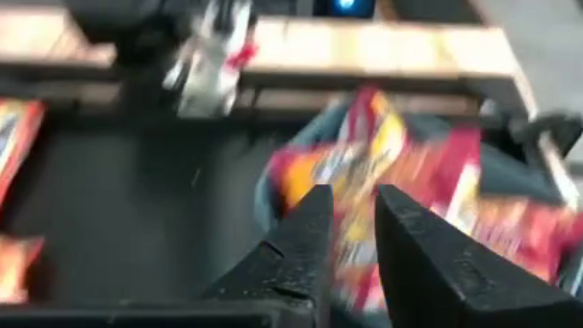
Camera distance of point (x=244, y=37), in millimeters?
It's about 500 millimeters away.
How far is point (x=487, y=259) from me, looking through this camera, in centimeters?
Its depth is about 6.9 centimeters.
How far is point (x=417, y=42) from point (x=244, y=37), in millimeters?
They're about 203 millimeters apart.
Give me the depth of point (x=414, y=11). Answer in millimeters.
Roughly 1964 millimeters from the viewpoint.
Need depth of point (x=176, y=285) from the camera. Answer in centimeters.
Close to 34.4 centimeters.
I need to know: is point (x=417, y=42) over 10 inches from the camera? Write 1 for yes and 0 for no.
1
